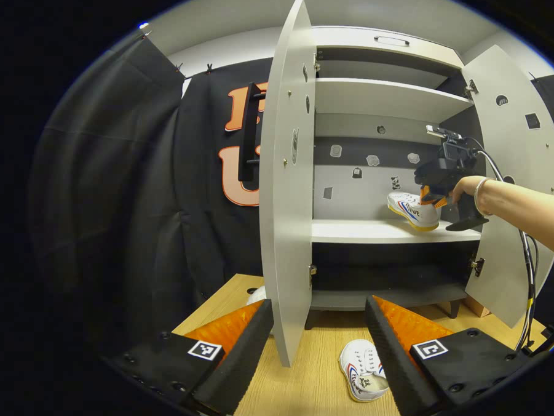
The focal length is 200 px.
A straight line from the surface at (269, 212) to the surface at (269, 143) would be 2.9 inches long.
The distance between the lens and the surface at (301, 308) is 12.4 inches.
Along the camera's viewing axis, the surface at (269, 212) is 7.2 inches out.
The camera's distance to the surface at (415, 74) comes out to 17.2 inches.
